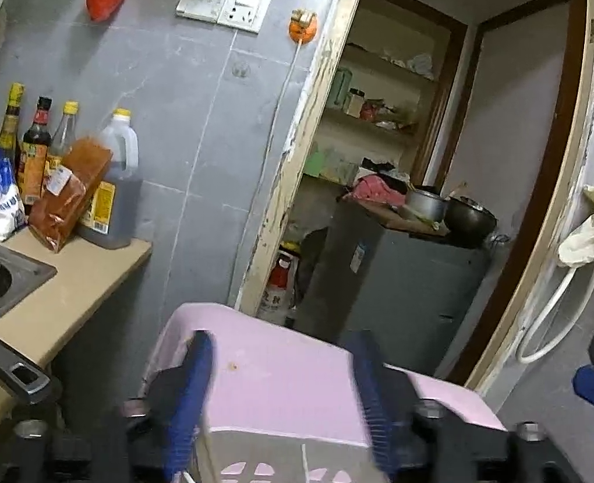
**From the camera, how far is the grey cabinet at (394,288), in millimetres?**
Estimated at 1173 mm.

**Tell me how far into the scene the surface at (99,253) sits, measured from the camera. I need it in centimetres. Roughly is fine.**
Somewhere near 57 cm.

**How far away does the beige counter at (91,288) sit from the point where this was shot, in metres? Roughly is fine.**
About 0.46 m.

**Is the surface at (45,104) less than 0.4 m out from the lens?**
no

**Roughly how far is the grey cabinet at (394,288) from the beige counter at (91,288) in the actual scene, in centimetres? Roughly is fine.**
About 95 cm, straight-line.

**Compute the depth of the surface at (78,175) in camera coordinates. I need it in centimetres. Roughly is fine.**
Somewhere near 53 cm.

